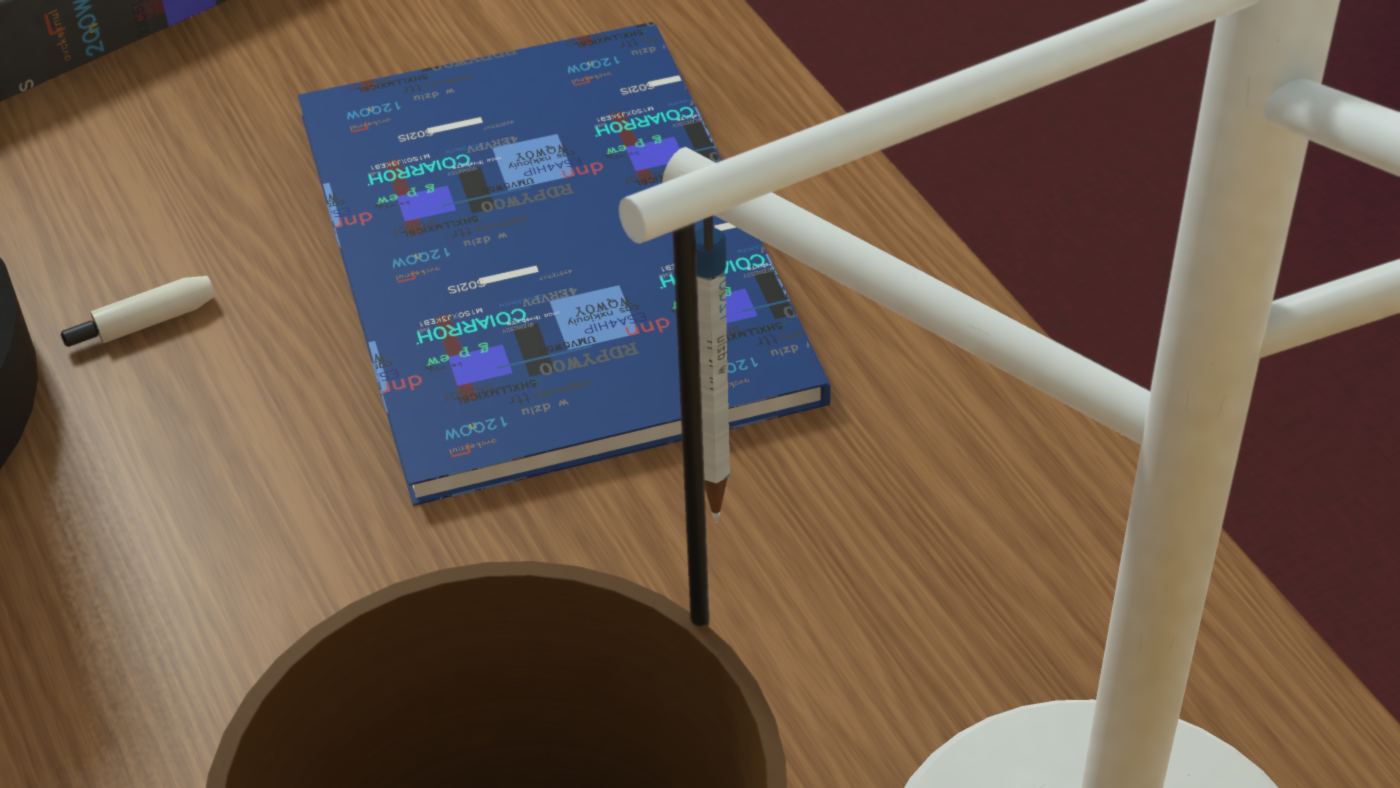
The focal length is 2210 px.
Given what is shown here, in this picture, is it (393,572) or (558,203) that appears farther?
(558,203)

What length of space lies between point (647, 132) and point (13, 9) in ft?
0.733

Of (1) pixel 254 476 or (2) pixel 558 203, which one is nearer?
(1) pixel 254 476

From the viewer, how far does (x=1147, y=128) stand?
2209mm

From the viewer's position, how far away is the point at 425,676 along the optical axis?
0.375 metres

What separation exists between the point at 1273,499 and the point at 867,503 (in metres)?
1.305

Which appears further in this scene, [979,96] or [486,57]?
[486,57]

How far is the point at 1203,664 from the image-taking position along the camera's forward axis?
1.965 feet

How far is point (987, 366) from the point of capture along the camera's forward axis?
0.679 metres

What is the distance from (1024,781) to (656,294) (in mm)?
207

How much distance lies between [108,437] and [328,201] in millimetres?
111

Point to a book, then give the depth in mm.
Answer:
(535,261), 702 mm

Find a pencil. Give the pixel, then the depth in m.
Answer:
(713, 366), 0.508 m

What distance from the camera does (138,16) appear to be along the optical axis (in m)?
0.796

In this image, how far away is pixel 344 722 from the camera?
36.9 cm

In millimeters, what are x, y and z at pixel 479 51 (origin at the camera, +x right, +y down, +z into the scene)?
(-79, -123, 793)

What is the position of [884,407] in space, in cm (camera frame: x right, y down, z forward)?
(5.6, 0.4, 66.8)

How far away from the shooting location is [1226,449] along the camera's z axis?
1.363 feet

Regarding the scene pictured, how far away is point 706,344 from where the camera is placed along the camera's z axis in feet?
1.651
